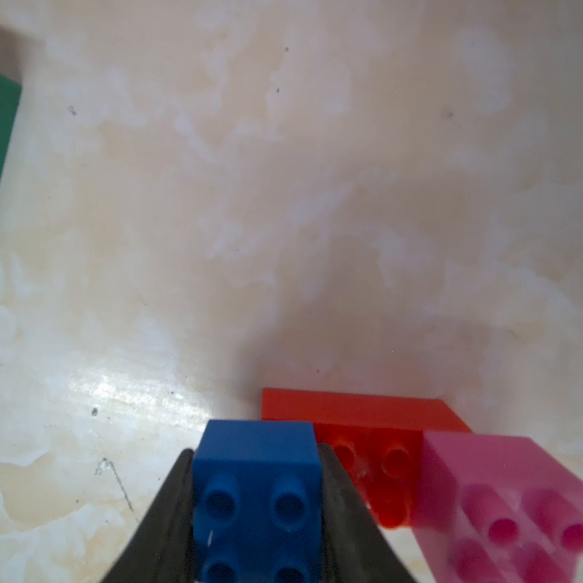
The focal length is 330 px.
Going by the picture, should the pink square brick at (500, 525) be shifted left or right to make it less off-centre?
left
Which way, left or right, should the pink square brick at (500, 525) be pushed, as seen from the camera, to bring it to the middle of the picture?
left
